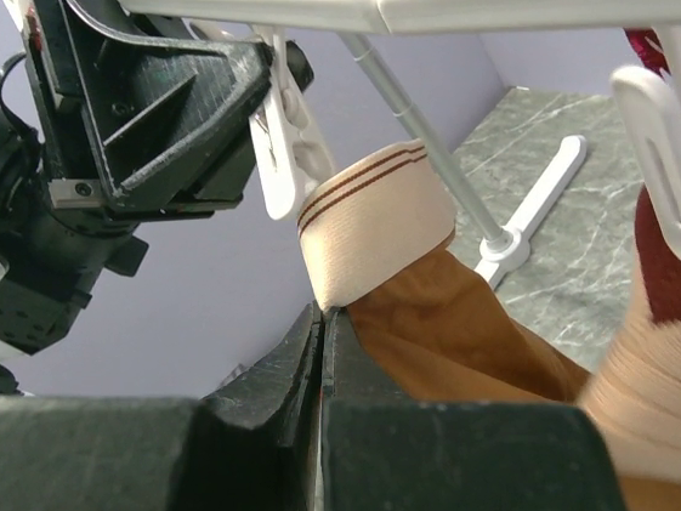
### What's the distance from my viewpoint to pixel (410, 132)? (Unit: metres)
It's roughly 0.503m from the lens.

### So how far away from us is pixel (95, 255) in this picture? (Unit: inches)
Somewhere near 10.7in.

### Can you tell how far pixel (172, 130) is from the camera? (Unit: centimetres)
Roughly 16.8cm.

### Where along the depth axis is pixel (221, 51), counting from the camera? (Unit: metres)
It's roughly 0.149m from the lens.

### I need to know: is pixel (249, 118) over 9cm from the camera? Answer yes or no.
Yes

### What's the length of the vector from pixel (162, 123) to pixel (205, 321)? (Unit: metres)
0.684m or so.

